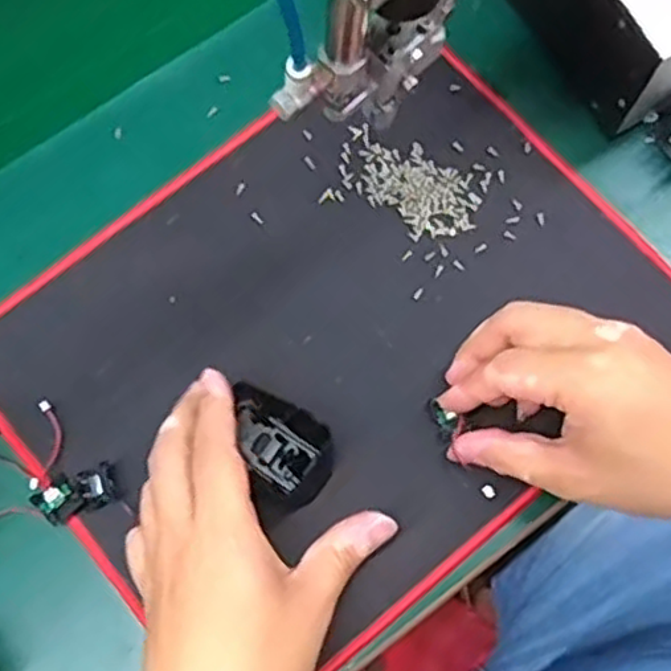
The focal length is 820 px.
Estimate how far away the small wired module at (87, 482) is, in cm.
43.7
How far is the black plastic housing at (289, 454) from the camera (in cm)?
43.2
